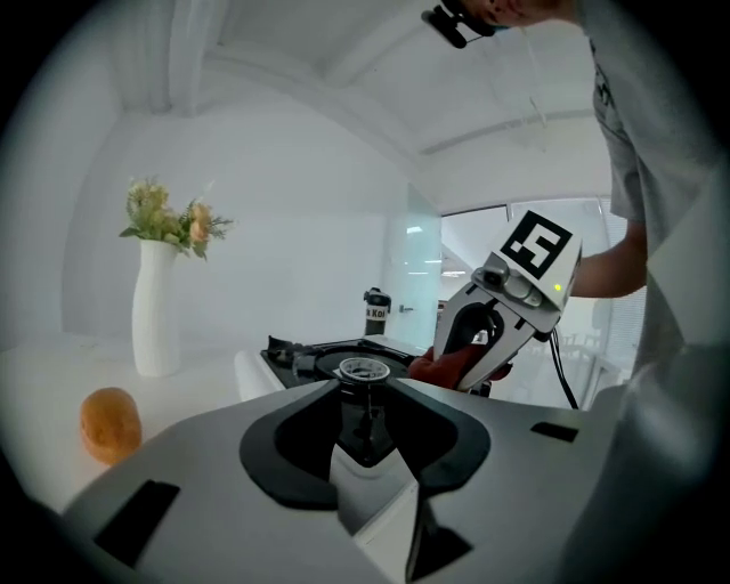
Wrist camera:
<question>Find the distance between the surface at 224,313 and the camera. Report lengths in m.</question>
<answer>0.8 meters.</answer>
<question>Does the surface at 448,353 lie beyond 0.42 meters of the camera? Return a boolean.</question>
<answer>False</answer>
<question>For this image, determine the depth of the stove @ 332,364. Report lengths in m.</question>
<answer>0.2 meters from the camera.</answer>
